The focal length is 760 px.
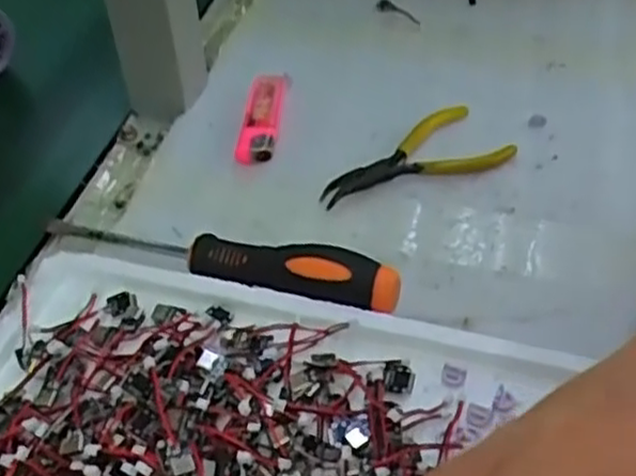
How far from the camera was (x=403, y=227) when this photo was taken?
0.408 m

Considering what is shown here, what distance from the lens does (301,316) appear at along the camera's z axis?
0.344 m

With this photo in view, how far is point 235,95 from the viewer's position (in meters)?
0.493

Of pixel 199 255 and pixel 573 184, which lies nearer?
pixel 199 255

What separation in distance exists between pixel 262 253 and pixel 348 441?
0.111 m

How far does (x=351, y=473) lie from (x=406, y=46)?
385 millimetres

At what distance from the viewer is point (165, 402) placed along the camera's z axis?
298 millimetres

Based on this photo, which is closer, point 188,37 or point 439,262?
point 439,262

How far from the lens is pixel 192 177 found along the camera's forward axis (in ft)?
1.419

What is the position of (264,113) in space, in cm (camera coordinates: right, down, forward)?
(-3.2, -7.6, 46.2)

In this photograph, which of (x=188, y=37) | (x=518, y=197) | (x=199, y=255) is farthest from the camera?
(x=188, y=37)

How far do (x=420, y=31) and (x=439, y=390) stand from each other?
0.321 metres

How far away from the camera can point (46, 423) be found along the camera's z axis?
1.002ft

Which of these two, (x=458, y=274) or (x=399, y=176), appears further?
(x=399, y=176)

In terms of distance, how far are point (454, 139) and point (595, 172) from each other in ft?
0.297

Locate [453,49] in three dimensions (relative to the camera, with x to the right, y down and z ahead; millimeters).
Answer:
(102, -142, 566)

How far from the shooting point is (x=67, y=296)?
36.3cm

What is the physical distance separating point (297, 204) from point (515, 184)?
4.90 inches

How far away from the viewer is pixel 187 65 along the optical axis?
1.550 ft

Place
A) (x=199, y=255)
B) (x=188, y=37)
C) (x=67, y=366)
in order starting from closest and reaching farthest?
(x=67, y=366) < (x=199, y=255) < (x=188, y=37)

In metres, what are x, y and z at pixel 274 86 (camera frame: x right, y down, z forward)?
(-0.027, -0.095, 0.477)

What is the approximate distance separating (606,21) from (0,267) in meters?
0.514

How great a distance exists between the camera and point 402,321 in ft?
1.103
